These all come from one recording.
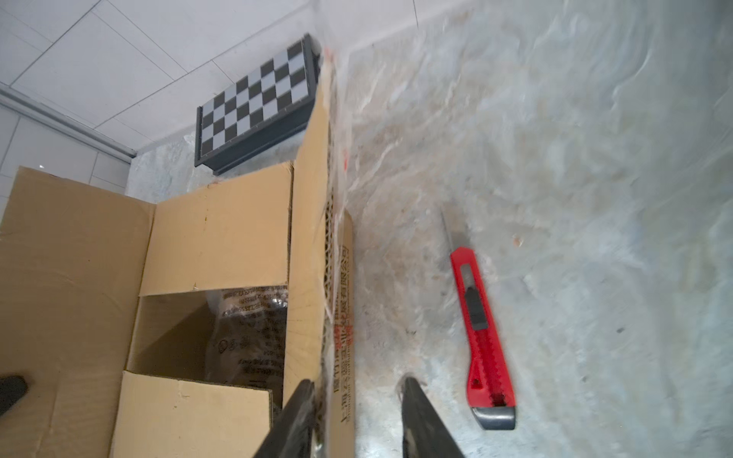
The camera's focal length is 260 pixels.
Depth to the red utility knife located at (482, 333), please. 0.241 m
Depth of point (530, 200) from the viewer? 0.259 m
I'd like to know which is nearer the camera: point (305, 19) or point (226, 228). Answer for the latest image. point (226, 228)
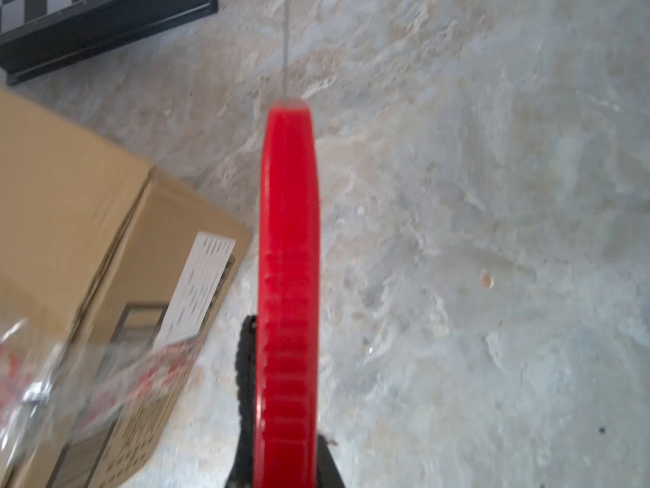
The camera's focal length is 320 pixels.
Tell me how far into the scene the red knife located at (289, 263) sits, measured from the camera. 0.056 m
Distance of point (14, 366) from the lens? 0.109 m
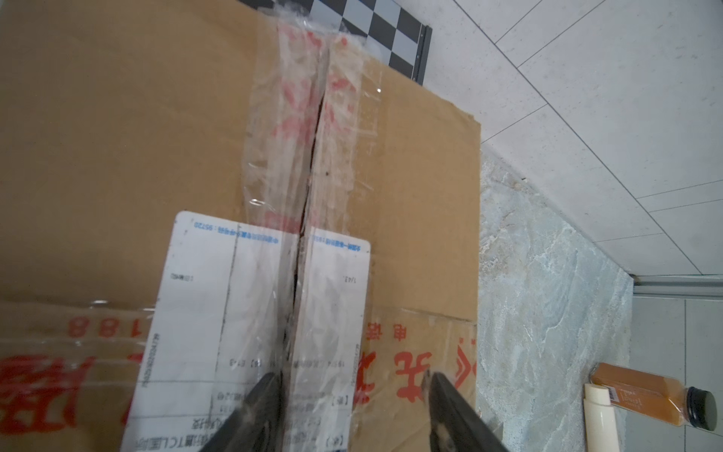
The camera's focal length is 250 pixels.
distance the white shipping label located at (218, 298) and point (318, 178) 0.057 m
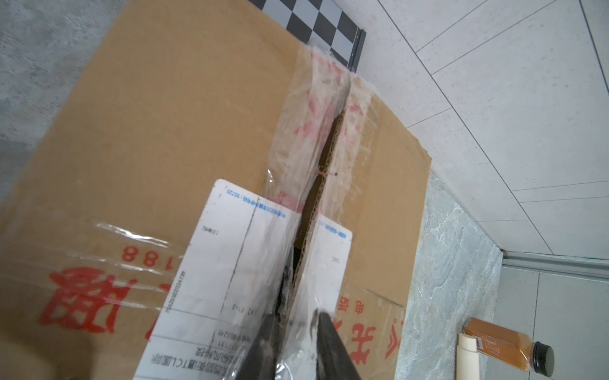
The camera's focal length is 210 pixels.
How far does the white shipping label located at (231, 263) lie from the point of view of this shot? 0.094 m
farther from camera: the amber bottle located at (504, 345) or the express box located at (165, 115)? the amber bottle
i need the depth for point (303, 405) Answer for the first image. 0.075 m
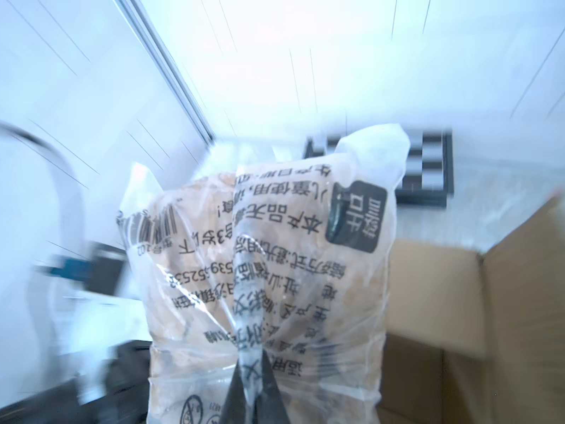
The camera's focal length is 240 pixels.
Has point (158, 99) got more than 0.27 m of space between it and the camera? yes
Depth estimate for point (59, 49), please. 0.394 m
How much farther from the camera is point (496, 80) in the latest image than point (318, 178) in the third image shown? 0.287 m
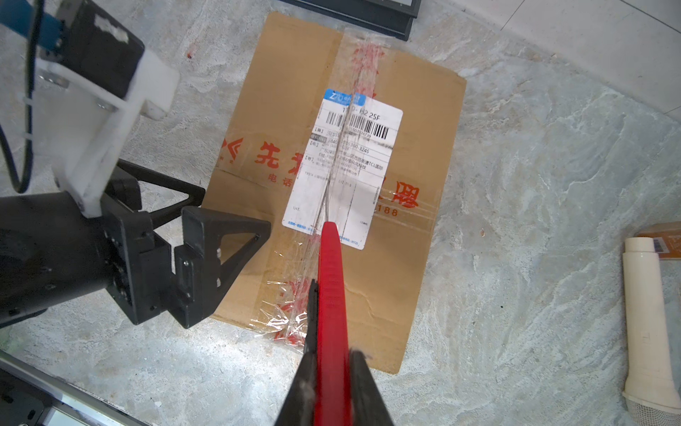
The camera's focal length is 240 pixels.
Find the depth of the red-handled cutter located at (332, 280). 0.108 m
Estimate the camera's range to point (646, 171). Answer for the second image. 0.230 m
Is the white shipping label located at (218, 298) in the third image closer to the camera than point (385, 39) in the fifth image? yes
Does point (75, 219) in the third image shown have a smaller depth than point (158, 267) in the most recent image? yes
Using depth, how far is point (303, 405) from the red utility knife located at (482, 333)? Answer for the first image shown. 0.216 m
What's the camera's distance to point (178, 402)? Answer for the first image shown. 0.216 m
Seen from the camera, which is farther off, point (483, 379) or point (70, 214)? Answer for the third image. point (483, 379)
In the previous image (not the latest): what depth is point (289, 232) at 0.094 m
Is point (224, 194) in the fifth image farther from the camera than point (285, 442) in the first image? yes
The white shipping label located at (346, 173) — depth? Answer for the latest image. 0.217 m
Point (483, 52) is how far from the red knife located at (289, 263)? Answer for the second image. 0.264 m
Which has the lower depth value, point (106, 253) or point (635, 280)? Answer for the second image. point (106, 253)
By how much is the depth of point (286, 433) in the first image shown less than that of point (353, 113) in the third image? 0.052 m
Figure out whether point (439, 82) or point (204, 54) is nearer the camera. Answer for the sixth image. point (439, 82)
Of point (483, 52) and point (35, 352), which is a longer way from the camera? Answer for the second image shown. point (483, 52)
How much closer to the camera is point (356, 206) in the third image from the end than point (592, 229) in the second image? 0.104 m
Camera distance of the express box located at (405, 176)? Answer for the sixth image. 0.222 m
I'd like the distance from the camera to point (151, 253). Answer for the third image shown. 0.085 m
